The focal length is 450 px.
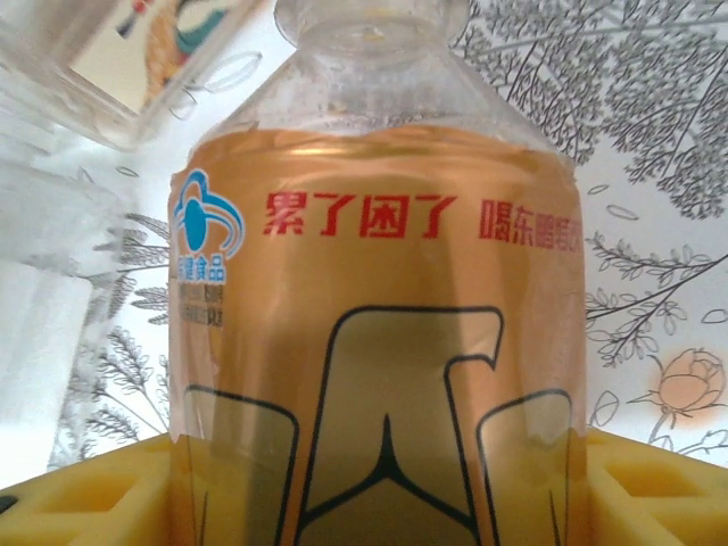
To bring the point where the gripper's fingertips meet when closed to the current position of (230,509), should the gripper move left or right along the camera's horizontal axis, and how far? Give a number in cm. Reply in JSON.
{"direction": "left", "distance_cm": 2.0}

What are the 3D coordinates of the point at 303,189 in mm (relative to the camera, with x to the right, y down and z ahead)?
(-9, -11, 60)

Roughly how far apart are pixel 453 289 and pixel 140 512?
5.2 cm

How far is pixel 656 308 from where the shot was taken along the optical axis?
126 millimetres

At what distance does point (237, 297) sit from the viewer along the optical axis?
0.061 meters

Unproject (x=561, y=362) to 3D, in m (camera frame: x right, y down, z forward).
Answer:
(0.030, 0.014, 0.068)

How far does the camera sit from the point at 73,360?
14.0 cm

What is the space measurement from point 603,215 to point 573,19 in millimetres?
59

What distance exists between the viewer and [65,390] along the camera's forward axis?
0.459 feet

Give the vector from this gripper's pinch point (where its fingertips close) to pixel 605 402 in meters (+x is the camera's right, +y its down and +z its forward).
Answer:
(0.067, 0.001, 0.033)

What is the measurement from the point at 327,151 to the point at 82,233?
0.117m

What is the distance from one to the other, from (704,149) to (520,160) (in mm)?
97

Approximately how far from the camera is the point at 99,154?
5.60 inches

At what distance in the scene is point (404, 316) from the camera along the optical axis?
59 millimetres

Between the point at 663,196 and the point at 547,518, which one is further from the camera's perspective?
the point at 663,196

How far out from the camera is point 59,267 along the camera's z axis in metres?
0.142

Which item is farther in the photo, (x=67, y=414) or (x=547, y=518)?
(x=67, y=414)

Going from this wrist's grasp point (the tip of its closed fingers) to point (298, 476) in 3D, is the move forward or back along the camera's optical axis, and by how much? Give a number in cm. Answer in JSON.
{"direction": "back", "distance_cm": 3.5}

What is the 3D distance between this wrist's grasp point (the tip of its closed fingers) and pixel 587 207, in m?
0.090

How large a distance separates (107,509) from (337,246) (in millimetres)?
55

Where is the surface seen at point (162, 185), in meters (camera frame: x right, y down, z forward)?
(-0.065, -0.027, 0.140)

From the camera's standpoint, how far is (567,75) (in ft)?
0.428

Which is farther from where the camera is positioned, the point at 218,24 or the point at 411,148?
the point at 218,24

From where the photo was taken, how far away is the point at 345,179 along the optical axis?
2.38 inches

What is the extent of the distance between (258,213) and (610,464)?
0.219 feet
